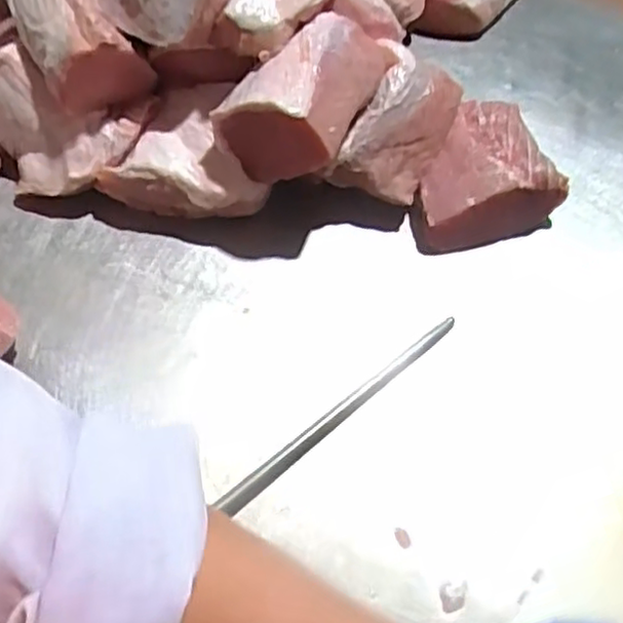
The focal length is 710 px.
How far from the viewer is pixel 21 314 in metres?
0.646

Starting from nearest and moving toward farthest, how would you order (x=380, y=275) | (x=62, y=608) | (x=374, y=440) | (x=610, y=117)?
(x=62, y=608) → (x=374, y=440) → (x=380, y=275) → (x=610, y=117)

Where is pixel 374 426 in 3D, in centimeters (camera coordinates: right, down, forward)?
(5.5, 10.1, 62.0)

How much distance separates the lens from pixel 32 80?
65.6 cm

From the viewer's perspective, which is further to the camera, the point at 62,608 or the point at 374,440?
the point at 374,440

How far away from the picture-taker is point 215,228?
0.709 m

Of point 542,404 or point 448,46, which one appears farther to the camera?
point 448,46

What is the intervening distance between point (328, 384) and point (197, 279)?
0.169 metres

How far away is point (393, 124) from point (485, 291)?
18.9cm

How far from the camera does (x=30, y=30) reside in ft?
2.051

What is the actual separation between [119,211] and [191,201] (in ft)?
0.259

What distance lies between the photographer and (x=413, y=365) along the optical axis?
2.115 ft

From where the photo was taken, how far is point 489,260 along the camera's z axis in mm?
732

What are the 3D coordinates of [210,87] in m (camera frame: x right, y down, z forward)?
(-0.099, -0.221, 0.702)

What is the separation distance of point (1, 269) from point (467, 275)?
0.457 meters

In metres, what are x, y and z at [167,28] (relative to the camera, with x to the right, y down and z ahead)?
(-0.130, -0.256, 0.643)

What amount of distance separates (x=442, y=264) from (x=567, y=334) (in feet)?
0.453

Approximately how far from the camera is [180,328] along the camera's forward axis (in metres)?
0.663

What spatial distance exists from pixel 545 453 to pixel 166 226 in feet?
1.376

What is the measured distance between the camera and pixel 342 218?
0.730m

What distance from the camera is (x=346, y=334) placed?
0.653 meters

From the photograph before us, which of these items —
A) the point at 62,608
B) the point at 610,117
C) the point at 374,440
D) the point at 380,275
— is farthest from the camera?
the point at 610,117

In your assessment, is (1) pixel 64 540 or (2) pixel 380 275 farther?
(2) pixel 380 275
